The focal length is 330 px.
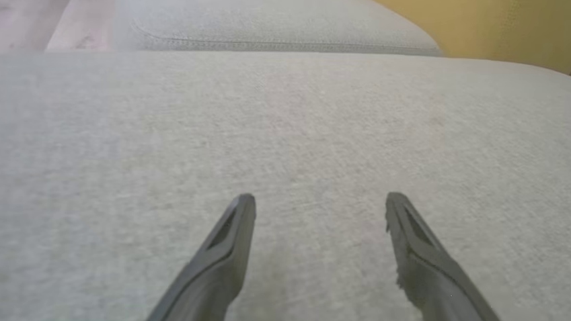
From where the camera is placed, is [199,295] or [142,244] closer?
[199,295]

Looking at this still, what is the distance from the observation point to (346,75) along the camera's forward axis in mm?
262

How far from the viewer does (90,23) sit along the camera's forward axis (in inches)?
57.36

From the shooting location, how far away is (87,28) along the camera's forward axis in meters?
1.397

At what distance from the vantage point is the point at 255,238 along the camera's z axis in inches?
4.56

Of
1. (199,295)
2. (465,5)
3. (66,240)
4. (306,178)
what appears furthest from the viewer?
(465,5)

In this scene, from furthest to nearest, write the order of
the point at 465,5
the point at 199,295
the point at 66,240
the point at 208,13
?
the point at 465,5 → the point at 208,13 → the point at 66,240 → the point at 199,295

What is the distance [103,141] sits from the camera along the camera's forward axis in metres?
0.152

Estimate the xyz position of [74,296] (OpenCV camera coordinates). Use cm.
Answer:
(-5.9, 3.8, 9.4)

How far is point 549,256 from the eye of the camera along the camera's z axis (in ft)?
0.406

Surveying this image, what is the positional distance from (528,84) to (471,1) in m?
0.355

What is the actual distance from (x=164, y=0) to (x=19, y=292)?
19.87 inches

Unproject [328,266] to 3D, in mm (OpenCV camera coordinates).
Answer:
(15, 36, 109)

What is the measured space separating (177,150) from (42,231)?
58 mm

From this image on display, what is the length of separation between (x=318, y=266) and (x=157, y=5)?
0.502 meters

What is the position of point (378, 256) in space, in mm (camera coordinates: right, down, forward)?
(34, 35, 115)

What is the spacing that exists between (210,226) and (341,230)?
0.048 meters

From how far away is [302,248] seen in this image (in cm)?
11.4

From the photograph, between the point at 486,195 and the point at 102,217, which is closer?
the point at 102,217

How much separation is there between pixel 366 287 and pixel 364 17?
0.585 meters

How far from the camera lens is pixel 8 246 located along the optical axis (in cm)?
10.5

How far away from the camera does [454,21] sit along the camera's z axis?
2.075ft

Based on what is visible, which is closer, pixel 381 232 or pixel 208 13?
pixel 381 232
